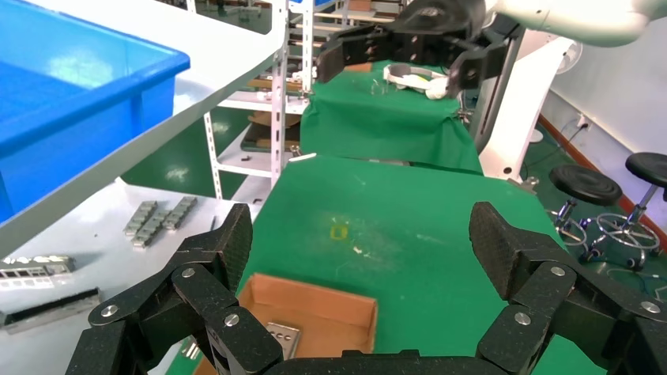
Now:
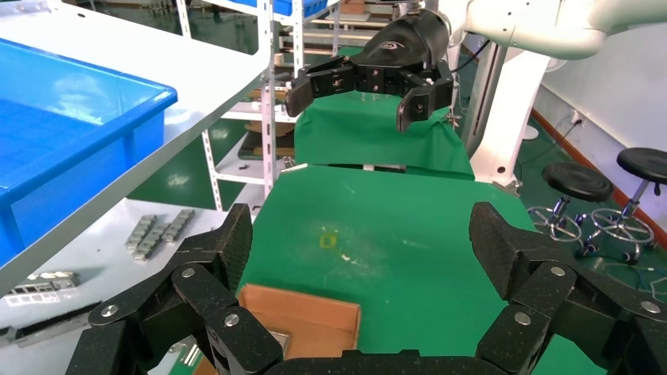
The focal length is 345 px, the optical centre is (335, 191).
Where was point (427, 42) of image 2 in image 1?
[469, 10]
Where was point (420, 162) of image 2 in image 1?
[429, 158]
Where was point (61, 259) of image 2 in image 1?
[56, 243]
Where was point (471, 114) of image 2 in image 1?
[478, 114]
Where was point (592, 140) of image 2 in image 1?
[597, 144]
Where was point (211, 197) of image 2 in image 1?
[212, 188]
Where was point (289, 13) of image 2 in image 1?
[300, 0]
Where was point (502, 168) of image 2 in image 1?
[508, 169]
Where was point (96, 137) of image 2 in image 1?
[101, 95]
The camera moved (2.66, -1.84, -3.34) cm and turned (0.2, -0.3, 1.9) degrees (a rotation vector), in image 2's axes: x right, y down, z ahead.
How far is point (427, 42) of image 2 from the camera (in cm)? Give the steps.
Match in image 1: (469, 10)
Lens distortion: small
Corrected for the turn = (469, 10) rotated by (-0.2, 0.3, -1.9) degrees = (465, 7)
Parallax in x = 465 − 427 = 38 px
Pixels from centre = 465 − 335 = 130 px
Depth = (focal length × move right − pixels from centre × move ahead) / parallax = (345 × 2.66 − 130 × (-3.34)) / 38 = (917.7 − (-434.2)) / 38 = 1351.9 / 38 = 35.6 cm
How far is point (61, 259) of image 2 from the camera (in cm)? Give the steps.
Match in image 1: (56, 243)
Lens distortion: small
Corrected for the turn = (56, 243) rotated by (-0.2, 0.3, -1.9) degrees = (61, 253)
Parallax in y = 253 − 259 = -6 px, too small to triangulate
Depth ≈ 73.8 cm
